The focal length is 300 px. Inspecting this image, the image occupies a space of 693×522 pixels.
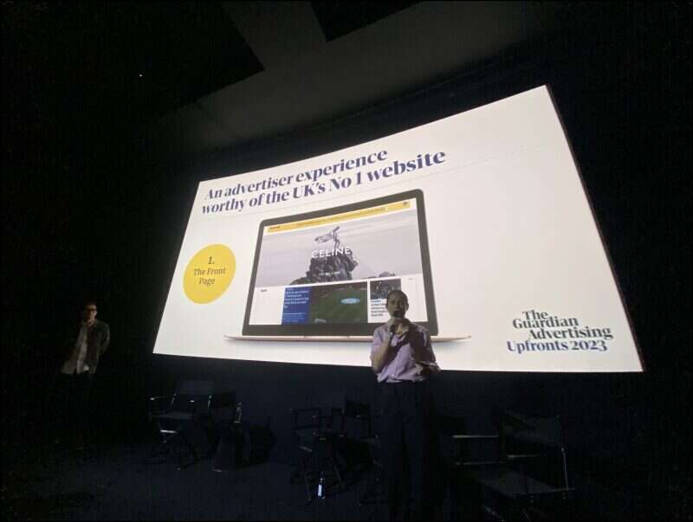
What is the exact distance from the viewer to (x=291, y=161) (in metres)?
3.63

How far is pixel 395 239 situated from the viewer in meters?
2.34

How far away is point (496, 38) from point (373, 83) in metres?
1.13

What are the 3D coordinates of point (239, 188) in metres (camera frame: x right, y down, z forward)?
(-1.21, -0.82, 3.43)

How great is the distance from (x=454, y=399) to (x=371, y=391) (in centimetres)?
70

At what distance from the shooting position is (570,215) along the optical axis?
1912 mm

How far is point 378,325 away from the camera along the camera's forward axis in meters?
2.18

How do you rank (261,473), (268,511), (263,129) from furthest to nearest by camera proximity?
(263,129), (261,473), (268,511)

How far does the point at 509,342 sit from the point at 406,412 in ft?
2.52

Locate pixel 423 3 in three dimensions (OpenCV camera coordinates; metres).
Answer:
(0.60, -2.02, 2.38)

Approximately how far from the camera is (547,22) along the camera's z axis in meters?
2.50

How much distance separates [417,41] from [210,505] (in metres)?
3.97

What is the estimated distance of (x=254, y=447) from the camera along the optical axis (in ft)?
9.80

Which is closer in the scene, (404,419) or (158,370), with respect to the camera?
(404,419)

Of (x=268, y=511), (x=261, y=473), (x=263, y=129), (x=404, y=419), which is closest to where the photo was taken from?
(x=404, y=419)

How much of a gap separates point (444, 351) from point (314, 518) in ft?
4.42

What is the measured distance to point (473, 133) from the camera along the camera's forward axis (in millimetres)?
2414

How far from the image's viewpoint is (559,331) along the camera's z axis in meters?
1.75

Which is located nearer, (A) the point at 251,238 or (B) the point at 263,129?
(A) the point at 251,238

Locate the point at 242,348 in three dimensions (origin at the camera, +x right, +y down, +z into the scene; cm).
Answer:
(-90, 76, 263)

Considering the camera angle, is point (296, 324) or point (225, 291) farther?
point (225, 291)

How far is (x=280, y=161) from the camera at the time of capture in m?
3.77

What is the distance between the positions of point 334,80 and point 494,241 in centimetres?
227
